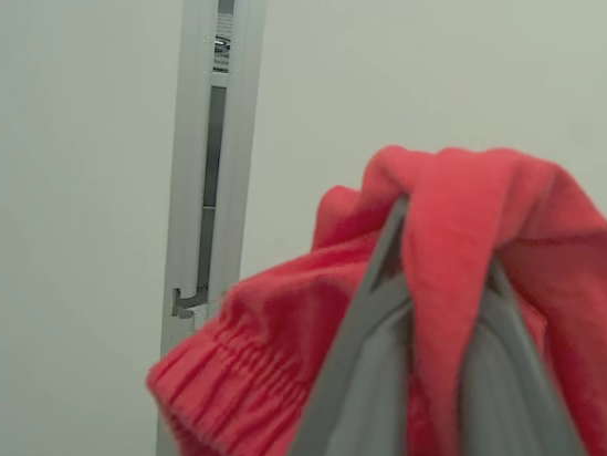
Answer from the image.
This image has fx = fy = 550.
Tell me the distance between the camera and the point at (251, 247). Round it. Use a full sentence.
The distance from the camera to the point at (251, 247) is 70 cm.
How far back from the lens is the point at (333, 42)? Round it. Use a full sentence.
The point at (333, 42) appears at a camera distance of 65 cm.
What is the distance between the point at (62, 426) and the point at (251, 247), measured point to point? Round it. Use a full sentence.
The Euclidean distance from the point at (62, 426) to the point at (251, 247) measures 30 cm.
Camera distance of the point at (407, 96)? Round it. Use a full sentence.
Along the camera's viewing axis, the point at (407, 96) is 68 cm out.
